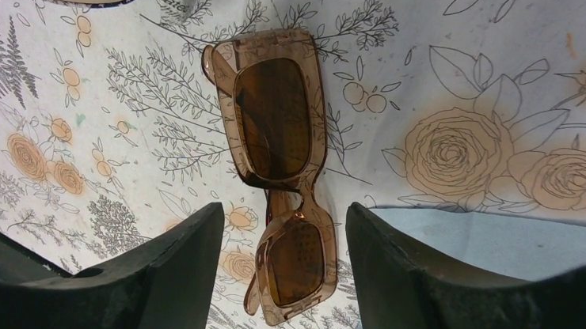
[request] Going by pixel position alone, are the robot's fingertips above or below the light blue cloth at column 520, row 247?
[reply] above
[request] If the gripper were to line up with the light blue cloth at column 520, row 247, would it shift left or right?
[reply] right
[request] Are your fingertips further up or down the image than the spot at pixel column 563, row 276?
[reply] up
